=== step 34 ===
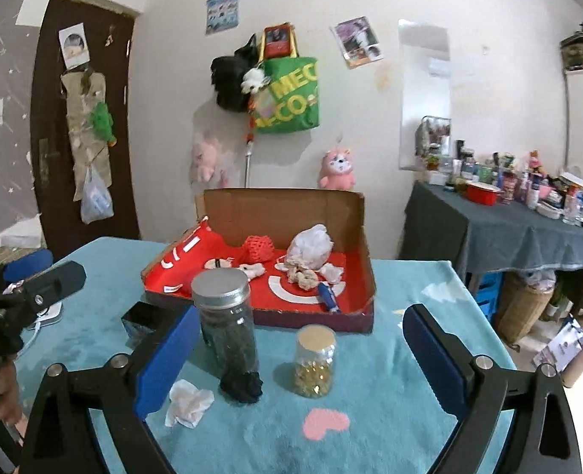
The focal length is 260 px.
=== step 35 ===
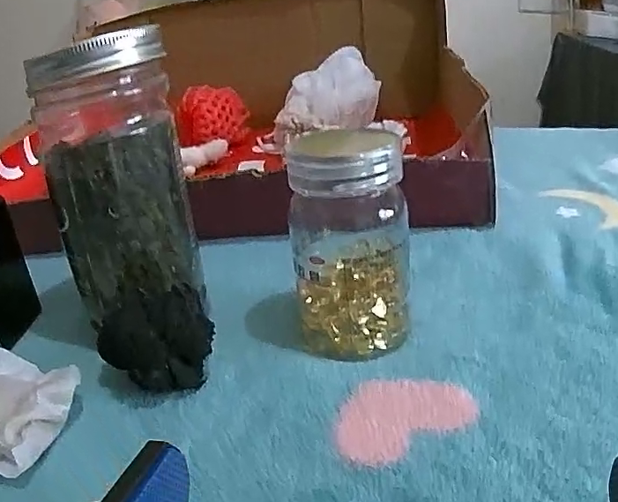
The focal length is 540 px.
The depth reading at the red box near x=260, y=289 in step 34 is 44.6 cm.
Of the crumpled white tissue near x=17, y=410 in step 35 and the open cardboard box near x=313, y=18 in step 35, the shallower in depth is the crumpled white tissue.
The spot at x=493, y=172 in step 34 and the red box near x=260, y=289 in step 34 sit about 135.2 cm from each other.
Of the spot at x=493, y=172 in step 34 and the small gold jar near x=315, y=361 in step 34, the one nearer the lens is the small gold jar near x=315, y=361 in step 34.
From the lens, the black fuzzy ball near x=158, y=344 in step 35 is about 18.4 cm away.
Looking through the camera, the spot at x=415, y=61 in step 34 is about 105.8 cm away.
